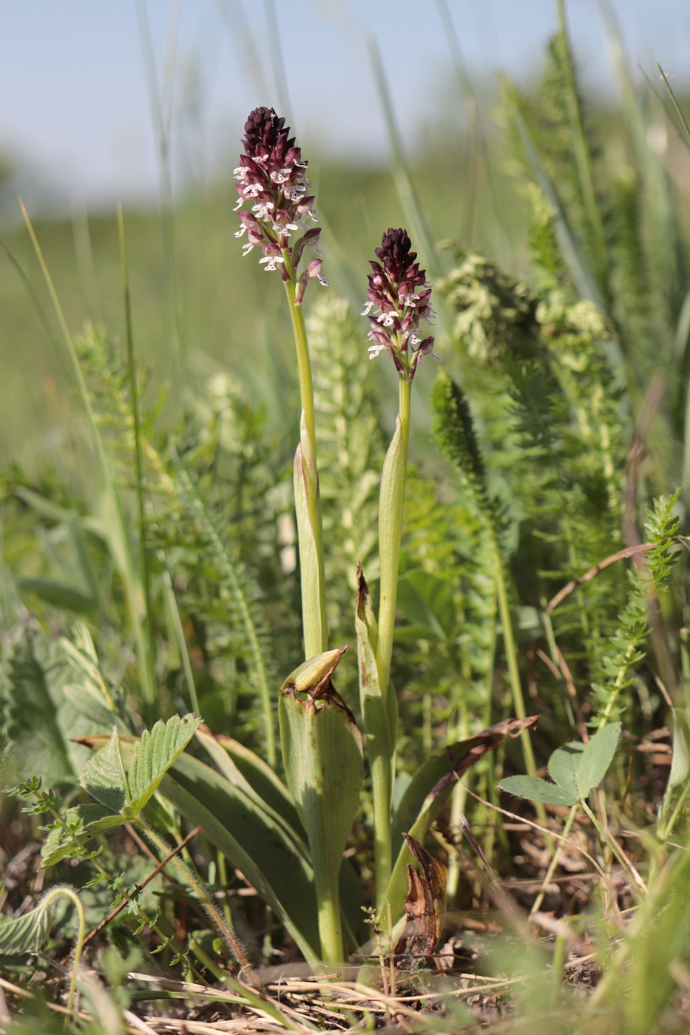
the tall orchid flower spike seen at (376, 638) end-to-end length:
0.14 m
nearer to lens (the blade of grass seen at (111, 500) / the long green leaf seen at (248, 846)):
the long green leaf
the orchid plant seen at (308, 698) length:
0.18 m
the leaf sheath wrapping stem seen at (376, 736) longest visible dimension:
0.08 m
